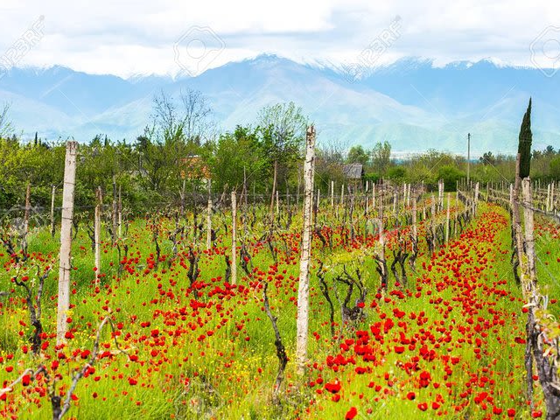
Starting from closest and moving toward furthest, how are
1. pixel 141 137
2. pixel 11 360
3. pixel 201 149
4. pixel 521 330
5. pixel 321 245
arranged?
pixel 11 360 → pixel 521 330 → pixel 321 245 → pixel 201 149 → pixel 141 137

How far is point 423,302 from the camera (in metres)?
8.44

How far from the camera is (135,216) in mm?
27952

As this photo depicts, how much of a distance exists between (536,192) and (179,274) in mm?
44579

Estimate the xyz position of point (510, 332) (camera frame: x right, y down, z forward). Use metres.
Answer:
(3.25, 1.74, 7.62)

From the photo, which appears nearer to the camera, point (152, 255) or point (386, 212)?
point (152, 255)

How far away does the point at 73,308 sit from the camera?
8558 mm

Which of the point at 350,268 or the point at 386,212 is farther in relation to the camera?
the point at 386,212

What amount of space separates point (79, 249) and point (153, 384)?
389 inches

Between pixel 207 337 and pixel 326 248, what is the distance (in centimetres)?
846

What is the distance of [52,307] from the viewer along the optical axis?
9.42 m

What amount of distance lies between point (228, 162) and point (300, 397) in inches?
1208

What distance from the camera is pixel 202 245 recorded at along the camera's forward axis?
52.4 feet

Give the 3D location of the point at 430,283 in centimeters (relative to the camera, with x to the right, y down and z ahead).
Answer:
(278, 137, 999)

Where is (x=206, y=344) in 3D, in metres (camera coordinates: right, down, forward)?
(-0.95, 1.72, 6.96)

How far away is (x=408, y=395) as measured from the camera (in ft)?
13.3

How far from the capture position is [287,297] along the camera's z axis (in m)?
9.73

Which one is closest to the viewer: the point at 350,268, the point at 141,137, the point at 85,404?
the point at 85,404

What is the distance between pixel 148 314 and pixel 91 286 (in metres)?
2.46

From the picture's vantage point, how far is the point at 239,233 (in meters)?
18.1

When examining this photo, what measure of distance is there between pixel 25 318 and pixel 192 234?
10657mm

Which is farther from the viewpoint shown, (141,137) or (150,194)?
(141,137)

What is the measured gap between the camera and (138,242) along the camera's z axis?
51.3ft
